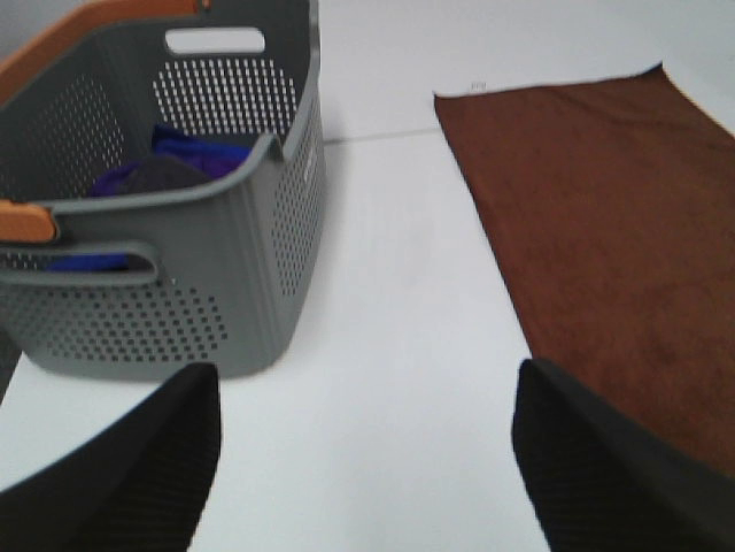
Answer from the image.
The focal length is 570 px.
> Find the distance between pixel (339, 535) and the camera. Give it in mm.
379
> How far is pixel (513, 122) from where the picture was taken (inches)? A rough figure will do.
30
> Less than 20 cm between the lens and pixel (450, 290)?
no
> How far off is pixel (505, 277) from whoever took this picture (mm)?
544
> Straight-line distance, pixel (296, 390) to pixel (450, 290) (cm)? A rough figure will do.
17
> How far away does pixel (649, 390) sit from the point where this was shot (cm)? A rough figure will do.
44
